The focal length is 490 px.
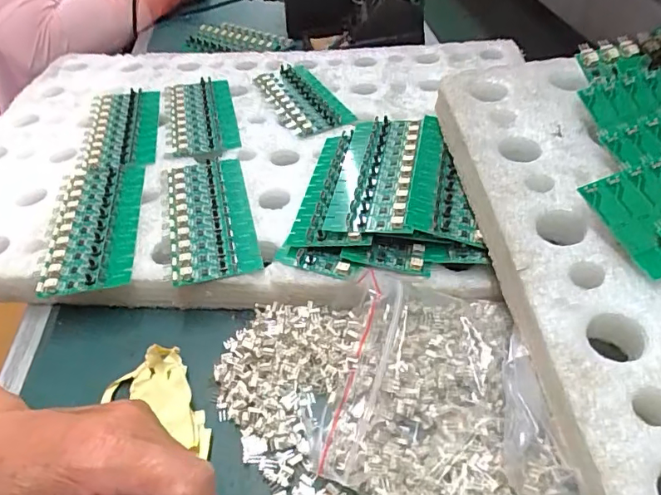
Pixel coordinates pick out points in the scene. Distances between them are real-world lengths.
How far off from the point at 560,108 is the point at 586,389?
0.21m

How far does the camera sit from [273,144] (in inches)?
17.83

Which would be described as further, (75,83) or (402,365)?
(75,83)

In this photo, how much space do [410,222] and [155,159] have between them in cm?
25.5

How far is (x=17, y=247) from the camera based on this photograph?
0.37m

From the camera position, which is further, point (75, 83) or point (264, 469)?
point (75, 83)

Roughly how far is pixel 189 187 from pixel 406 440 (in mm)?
261

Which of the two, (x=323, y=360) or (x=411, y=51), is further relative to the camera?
(x=411, y=51)

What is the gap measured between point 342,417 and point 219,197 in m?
0.20

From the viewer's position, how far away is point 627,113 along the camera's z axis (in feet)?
1.01

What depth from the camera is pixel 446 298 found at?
12.76 inches

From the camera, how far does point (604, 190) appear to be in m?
0.27

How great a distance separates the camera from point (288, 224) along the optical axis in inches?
14.69

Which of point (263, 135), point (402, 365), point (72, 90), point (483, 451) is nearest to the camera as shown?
point (483, 451)

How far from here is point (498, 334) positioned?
29.8cm

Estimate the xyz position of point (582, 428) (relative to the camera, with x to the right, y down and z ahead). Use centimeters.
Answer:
(11.0, 7.9, 21.1)

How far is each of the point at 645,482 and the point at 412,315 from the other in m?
0.16

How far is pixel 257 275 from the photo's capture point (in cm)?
33.8

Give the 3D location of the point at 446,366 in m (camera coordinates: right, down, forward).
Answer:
(0.071, 0.073, 0.298)

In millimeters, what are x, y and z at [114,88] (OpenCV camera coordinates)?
(-243, -179, 546)

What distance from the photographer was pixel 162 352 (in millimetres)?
313

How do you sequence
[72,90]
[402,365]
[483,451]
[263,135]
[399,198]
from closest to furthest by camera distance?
[483,451] < [402,365] < [399,198] < [263,135] < [72,90]

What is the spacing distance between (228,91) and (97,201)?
0.20 meters
